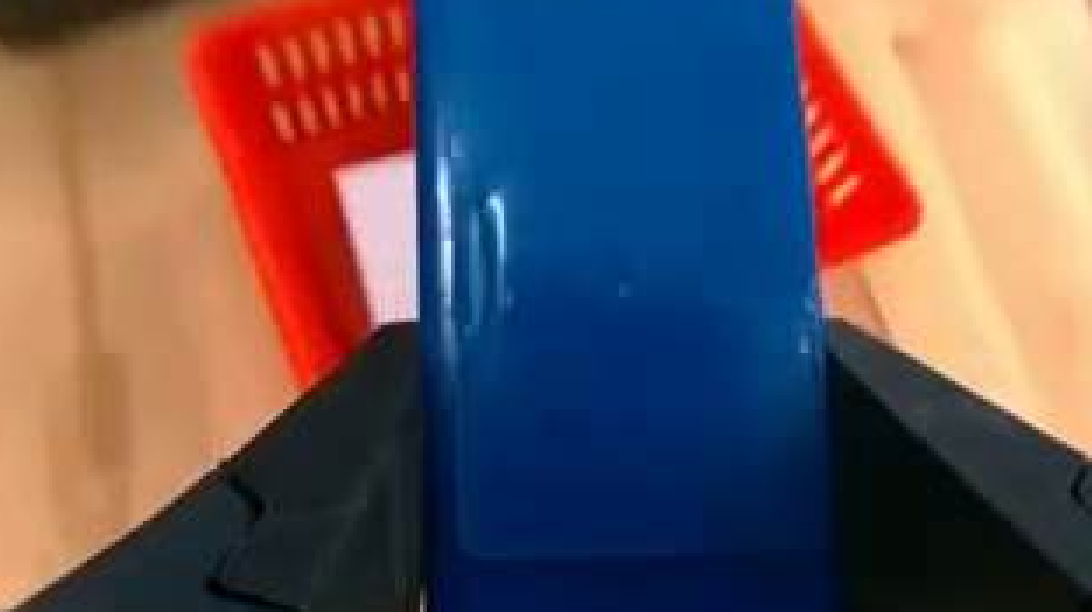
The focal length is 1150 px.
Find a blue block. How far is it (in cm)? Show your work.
Position in the image: (617, 211)
Edge pixels: (421, 290), (816, 277)
Span in pixels = √((816 − 421)² + (290 − 277)²) = 395 px
Physical span ≈ 3.3 cm
Depth = focal length × physical span / span in pixels = 1150 × 3.3 / 395 = 9.6 cm
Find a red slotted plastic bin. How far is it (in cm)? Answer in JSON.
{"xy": [299, 64], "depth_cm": 30.0}
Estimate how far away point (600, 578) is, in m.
0.091
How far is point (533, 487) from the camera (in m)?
0.091
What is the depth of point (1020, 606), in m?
0.066
